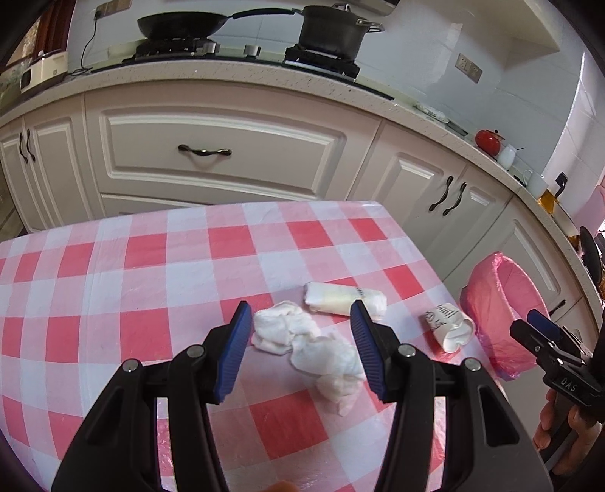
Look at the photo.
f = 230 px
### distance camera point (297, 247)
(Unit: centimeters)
31.6

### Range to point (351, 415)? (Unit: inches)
7.0

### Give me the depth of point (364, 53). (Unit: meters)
0.700

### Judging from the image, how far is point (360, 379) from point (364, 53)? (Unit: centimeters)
109.9

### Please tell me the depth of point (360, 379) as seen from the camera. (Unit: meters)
0.178

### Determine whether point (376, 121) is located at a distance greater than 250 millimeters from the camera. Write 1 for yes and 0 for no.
1

